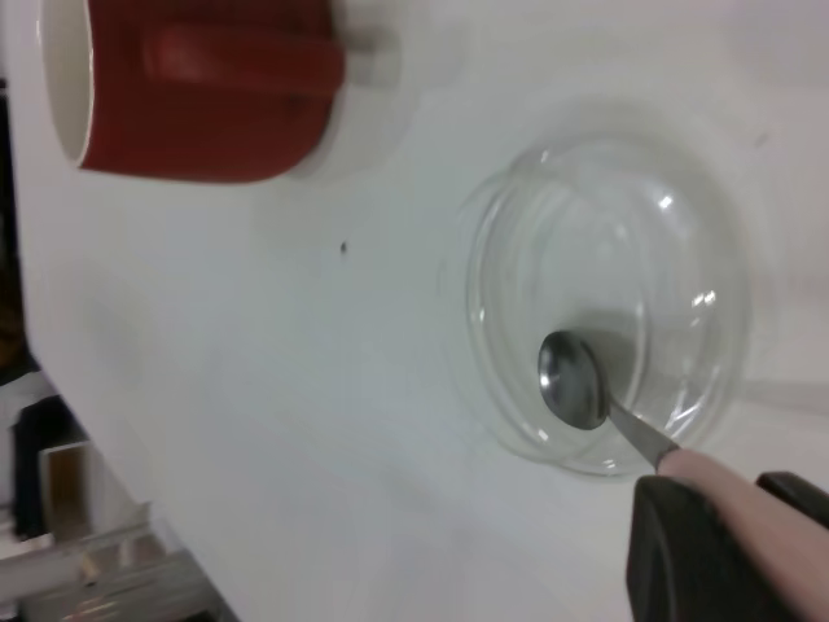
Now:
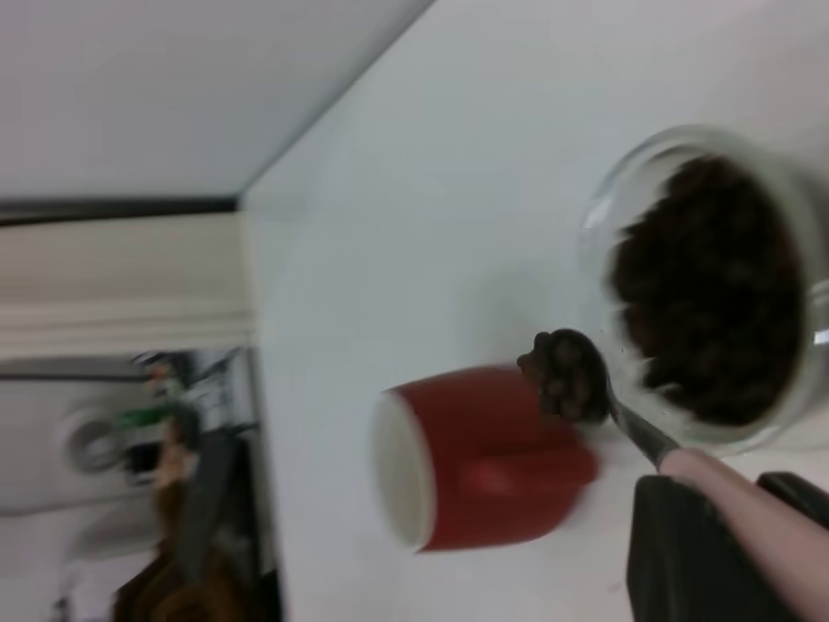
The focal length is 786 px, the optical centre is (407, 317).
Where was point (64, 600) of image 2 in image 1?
out of view
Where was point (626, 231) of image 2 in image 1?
out of view
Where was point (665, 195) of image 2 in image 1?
out of view
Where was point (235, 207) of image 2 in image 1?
out of view
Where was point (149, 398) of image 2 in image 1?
out of view
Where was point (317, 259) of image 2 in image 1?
out of view
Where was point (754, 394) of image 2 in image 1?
out of view
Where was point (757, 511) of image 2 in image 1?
on the gripper
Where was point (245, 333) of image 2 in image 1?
out of view
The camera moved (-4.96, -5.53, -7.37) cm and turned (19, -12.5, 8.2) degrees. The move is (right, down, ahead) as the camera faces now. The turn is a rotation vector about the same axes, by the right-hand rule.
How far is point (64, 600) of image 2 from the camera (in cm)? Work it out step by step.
Same point in image 1: out of view, so can't triangulate
Estimated depth ≈ 248.0 cm
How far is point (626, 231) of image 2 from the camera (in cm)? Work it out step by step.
Same point in image 1: out of view, so can't triangulate
Estimated depth ≈ 25.0 cm
